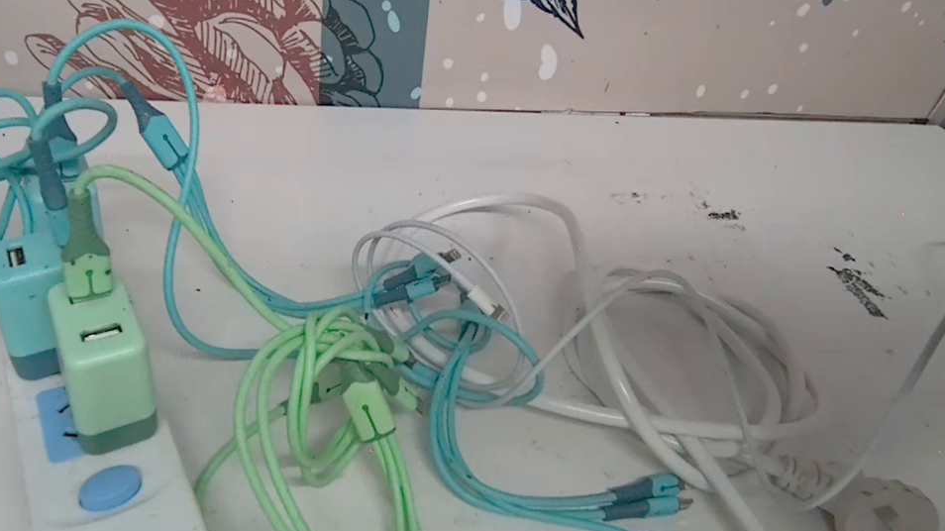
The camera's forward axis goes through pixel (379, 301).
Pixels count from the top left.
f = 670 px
Tell me the x, y and z of the green charger as seen from the camera, in centimeters, with x right, y down, z forward.
Answer:
(-8.8, 2.1, 21.3)
